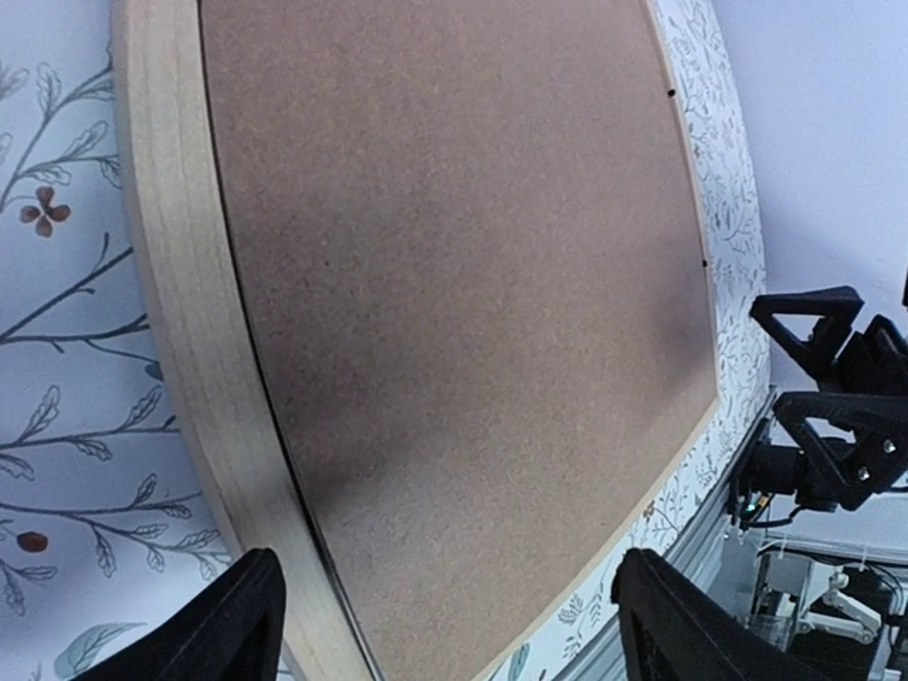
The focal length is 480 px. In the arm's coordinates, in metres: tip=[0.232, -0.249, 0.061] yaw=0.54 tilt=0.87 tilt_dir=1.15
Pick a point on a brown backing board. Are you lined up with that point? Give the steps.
Brown backing board: at (458, 192)
Where the gripper would land if lowered vertically: (361, 533)
Error right in the picture ≈ 0.038 m
Error up in the picture ≈ 0.096 m
Picture right, in the arm's axes = (cos(yaw), sin(yaw)) = (cos(0.54), sin(0.54)) = (0.858, 0.514)
Picture up, in the arm's axes = (-sin(yaw), cos(yaw)) = (-0.514, 0.858)
Move = error right · picture right + error up · picture up = 0.038 · (0.858, 0.514) + 0.096 · (-0.514, 0.858) = (-0.017, 0.102) m
Goal = tip + move = (0.232, -0.249) + (-0.017, 0.102) = (0.215, -0.147) m
Distance to move = √((-0.017)² + 0.102²) = 0.103 m
Lined up (within 0.02 m)? 0.103 ≥ 0.02, so no
